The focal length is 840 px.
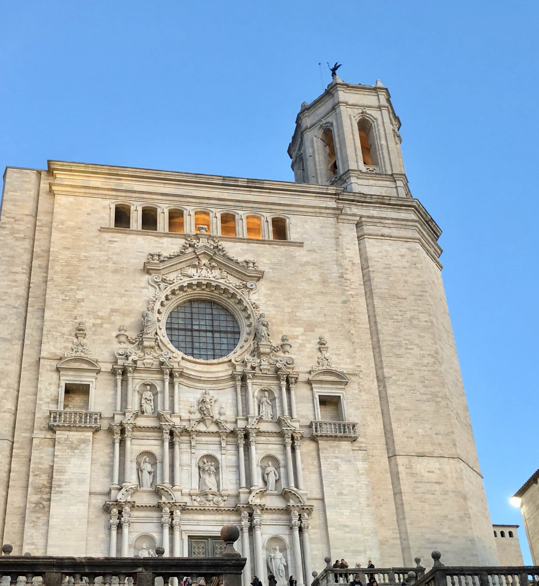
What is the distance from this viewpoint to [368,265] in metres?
29.5

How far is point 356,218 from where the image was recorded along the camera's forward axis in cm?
3062

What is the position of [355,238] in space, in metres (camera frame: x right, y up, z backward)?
(3.06, 1.92, -30.15)

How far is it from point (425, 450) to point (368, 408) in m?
2.09

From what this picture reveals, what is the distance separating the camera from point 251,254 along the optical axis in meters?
28.4

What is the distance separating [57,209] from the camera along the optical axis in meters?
27.5

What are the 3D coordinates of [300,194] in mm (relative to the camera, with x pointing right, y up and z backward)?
(1105, 3515, -30351)

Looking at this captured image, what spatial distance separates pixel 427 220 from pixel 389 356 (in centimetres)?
728

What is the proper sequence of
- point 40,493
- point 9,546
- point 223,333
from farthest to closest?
point 223,333 > point 40,493 > point 9,546

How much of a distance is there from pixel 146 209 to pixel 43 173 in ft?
12.2

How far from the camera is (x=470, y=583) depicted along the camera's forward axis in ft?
57.2

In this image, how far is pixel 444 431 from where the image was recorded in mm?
26183

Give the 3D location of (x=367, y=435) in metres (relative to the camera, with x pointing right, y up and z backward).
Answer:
(2.95, -4.32, -25.53)

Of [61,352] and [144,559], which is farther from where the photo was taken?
[61,352]

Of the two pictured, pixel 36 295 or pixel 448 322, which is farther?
pixel 448 322

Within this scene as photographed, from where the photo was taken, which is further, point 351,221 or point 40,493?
point 351,221

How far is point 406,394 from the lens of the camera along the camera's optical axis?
26624mm

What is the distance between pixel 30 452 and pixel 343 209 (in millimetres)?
14238

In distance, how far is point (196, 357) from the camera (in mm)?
25936

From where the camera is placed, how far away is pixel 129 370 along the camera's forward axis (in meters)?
24.3

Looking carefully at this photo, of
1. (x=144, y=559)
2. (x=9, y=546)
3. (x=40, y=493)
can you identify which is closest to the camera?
(x=144, y=559)

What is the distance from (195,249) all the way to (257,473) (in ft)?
25.9

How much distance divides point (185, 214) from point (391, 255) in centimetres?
741
